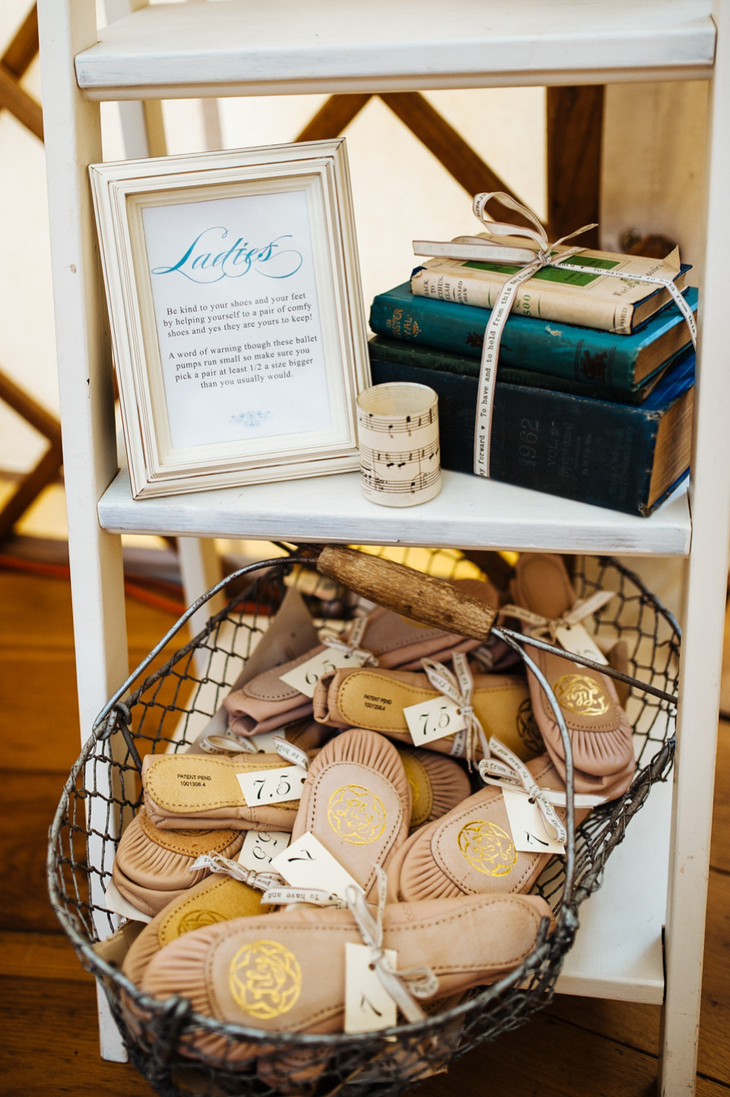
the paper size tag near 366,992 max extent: 5.3cm
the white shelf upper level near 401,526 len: 39.9cm
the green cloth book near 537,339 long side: 20.9cm
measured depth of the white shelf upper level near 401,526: 95.2cm
